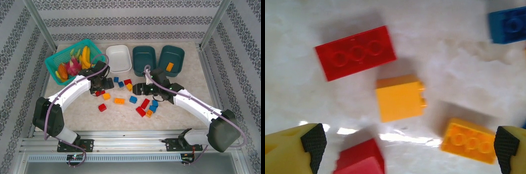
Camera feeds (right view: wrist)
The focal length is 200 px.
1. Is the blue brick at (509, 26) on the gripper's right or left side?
Going by the photo, right.
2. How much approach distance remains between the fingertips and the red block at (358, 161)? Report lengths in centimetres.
Something like 4.8 centimetres.
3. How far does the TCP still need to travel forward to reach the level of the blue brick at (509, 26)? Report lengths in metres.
Close to 0.115 metres.
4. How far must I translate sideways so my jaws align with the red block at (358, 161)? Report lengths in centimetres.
Something like 4.6 centimetres left.
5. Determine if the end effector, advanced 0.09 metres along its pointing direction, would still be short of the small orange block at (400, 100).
nope
